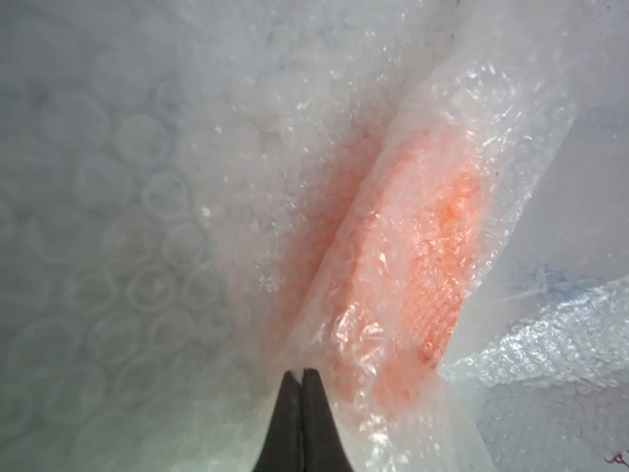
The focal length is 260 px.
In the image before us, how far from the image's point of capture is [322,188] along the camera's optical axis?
0.101m

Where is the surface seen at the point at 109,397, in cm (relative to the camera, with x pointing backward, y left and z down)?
(-6.7, 5.3, 3.9)

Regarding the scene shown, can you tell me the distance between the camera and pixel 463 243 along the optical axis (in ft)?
0.494

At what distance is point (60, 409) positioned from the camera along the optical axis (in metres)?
0.060

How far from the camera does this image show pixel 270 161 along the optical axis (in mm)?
86

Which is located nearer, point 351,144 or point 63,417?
point 63,417

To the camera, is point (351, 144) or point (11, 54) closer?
point (11, 54)

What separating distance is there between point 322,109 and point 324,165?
1.8 cm

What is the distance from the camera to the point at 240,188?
0.080 m

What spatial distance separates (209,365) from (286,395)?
0.090 feet

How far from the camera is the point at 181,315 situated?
0.249 feet

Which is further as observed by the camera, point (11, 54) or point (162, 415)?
point (162, 415)

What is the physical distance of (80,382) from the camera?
0.204 feet

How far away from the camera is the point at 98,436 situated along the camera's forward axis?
0.067m

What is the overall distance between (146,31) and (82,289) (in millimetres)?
57

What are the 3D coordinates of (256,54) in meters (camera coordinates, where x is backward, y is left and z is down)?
(-0.075, 0.017, -0.049)

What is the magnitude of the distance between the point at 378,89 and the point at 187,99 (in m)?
0.077

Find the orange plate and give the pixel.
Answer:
(414, 266)
